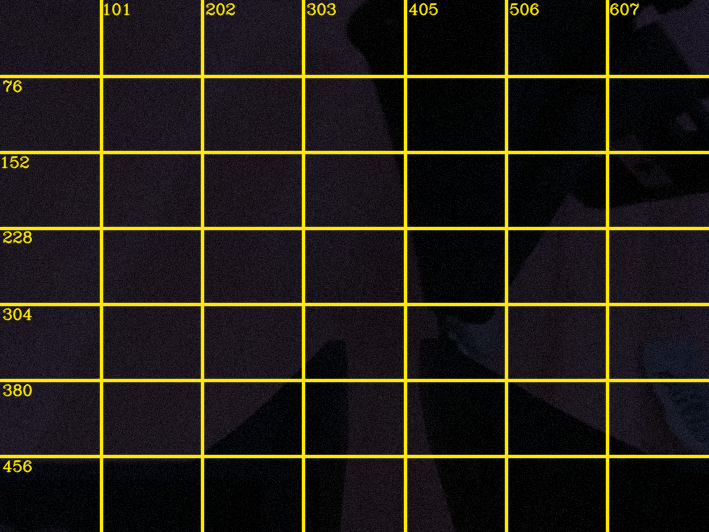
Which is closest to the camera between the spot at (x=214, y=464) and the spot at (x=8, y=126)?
The spot at (x=214, y=464).

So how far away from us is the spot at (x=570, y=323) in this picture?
~22.6 cm.

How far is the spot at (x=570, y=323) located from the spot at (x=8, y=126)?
~28.1 cm.

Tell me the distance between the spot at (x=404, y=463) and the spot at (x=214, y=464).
~17.0 cm.

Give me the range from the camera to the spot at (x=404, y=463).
~19.0 cm.

